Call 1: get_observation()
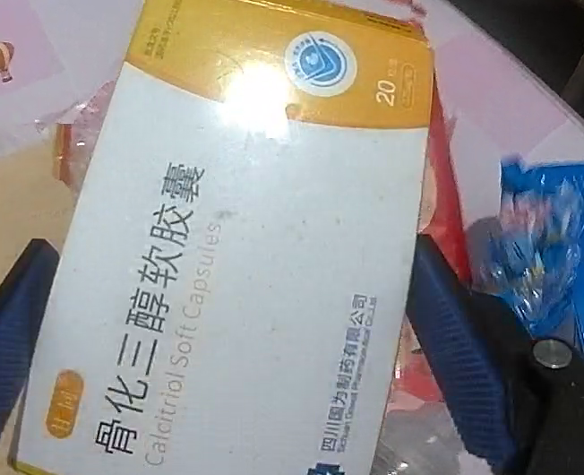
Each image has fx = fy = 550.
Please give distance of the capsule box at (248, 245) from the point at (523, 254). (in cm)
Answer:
About 15.5 cm.
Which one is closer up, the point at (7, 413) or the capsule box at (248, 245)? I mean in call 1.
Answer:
The point at (7, 413).
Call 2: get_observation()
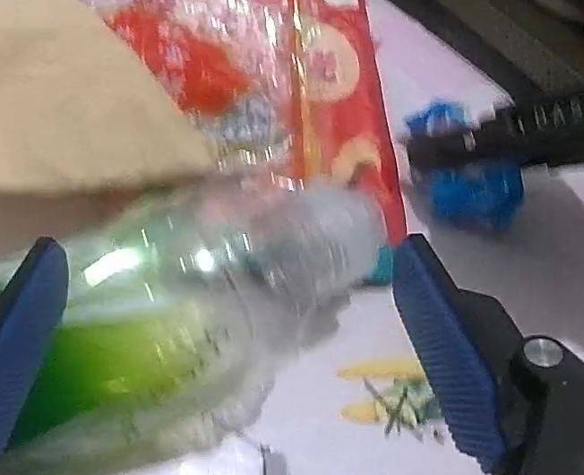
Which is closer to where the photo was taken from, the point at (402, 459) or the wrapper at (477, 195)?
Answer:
The point at (402, 459).
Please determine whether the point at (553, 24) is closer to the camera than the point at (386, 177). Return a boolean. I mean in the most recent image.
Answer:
False
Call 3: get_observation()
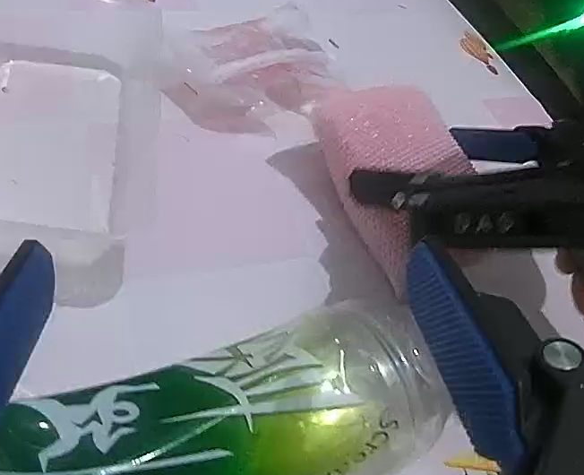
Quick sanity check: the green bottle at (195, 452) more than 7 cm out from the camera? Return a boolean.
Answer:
True
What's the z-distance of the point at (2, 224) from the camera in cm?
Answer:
About 22.3 cm.
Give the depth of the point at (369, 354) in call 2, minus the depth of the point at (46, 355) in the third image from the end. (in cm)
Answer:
12.4 cm.
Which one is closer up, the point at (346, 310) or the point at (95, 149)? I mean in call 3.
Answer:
The point at (346, 310).
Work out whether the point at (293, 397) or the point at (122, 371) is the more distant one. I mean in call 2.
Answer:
The point at (293, 397).
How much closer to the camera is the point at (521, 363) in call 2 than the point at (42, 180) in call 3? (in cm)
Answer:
16.8 cm.
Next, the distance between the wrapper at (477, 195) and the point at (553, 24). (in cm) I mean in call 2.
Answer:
About 71.4 cm.
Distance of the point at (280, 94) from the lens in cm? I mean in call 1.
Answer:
About 11.1 cm.
